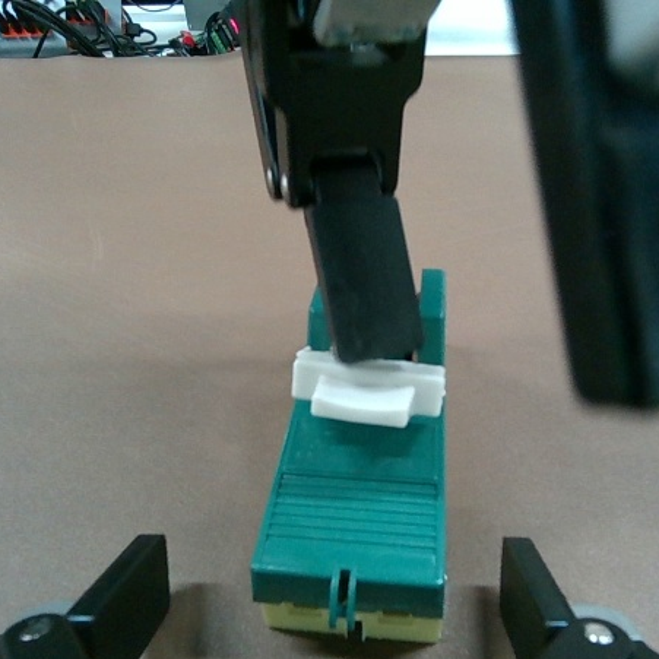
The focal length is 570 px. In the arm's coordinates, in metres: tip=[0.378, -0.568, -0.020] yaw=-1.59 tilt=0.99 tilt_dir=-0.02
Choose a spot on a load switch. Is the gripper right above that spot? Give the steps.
Load switch: pixel (358, 497)
Going straight down, the gripper lands at: (334, 571)
Offset right in the image: about 0.008 m
Offset up in the image: about -0.005 m, after correcting for the viewing angle (in raw pixels, the point is above the landing spot)
Image right, in the arm's axes = (cos(yaw), sin(yaw)) = (cos(-1.59), sin(-1.59)) = (-0.019, -1.000)
Image up, in the arm's axes = (-sin(yaw), cos(yaw)) = (1.000, -0.019)
Move = offset right * image right + offset up * image up = 0.008 * (-0.019, -1.000) + (-0.005) * (1.000, -0.019) = (-0.005, -0.008) m
Target = tip + move = (0.378, -0.568) + (-0.005, -0.008) = (0.373, -0.576) m
Distance to move = sqrt((-0.005)^2 + (-0.008)^2) = 0.009 m
Lined up (within 0.02 m)? 0.009 < 0.02, so yes
